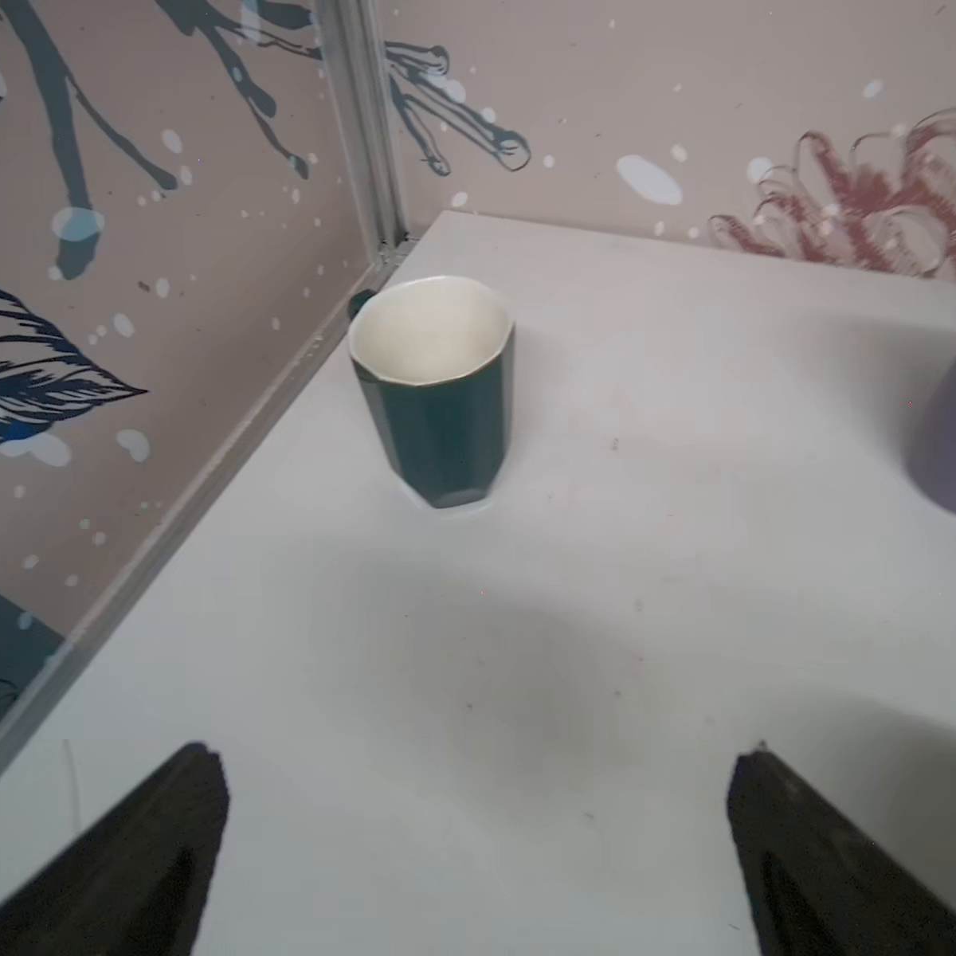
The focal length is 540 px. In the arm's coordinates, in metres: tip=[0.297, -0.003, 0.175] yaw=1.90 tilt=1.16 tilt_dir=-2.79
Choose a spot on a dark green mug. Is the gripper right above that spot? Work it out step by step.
Dark green mug: at (434, 398)
Going straight down, the gripper lands at: (506, 870)
Gap right in the image ~ -0.027 m
Gap up in the image ~ 0.162 m
Image right, in the arm's axes = (cos(yaw), sin(yaw)) = (cos(1.90), sin(1.90)) = (-0.323, 0.946)
Image up, in the arm's axes = (-sin(yaw), cos(yaw)) = (-0.946, -0.323)
Move = gap right * image right + gap up * image up = -0.027 * (-0.323, 0.946) + 0.162 * (-0.946, -0.323) = (-0.145, -0.078) m
New position = tip + move = (0.297, -0.003) + (-0.145, -0.078) = (0.152, -0.081) m
Distance to move = sqrt((-0.145)**2 + (-0.078)**2) = 0.165 m
Lined up (within 0.02 m)? 0.165 >= 0.02, so no
